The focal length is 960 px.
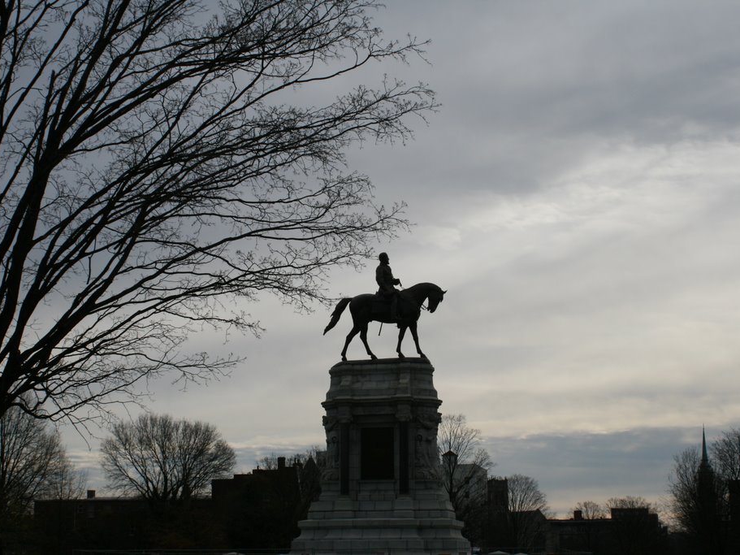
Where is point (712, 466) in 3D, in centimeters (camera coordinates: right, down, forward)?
(2818, 1556, 7892)

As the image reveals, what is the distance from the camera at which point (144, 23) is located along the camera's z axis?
9.34m

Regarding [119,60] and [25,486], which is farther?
[25,486]

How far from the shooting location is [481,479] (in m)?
78.7

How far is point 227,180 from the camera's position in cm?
919

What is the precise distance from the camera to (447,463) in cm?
6557

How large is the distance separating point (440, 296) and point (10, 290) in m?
23.9

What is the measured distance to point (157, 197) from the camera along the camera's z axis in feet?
29.2

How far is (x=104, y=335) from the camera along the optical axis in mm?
9017

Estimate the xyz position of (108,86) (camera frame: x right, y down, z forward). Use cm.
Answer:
(-256, -187, 932)

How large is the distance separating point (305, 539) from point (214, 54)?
22.5 meters

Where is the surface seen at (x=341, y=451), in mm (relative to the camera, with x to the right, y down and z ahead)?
(-911, 5568, 30600)

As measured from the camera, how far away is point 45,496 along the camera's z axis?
218ft

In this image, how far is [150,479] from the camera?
74.6 meters

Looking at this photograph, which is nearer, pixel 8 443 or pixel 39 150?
pixel 39 150

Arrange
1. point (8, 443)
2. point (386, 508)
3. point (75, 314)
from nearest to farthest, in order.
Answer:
point (75, 314)
point (386, 508)
point (8, 443)

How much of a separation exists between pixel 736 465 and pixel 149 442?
46421 mm

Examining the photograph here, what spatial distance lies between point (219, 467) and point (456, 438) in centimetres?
2274

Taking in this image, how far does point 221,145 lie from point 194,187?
0.48m

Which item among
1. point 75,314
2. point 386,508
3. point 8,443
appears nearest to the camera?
point 75,314

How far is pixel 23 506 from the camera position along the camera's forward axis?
186 feet

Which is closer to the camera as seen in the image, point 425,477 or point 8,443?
point 425,477

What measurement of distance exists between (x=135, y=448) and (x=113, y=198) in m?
69.3
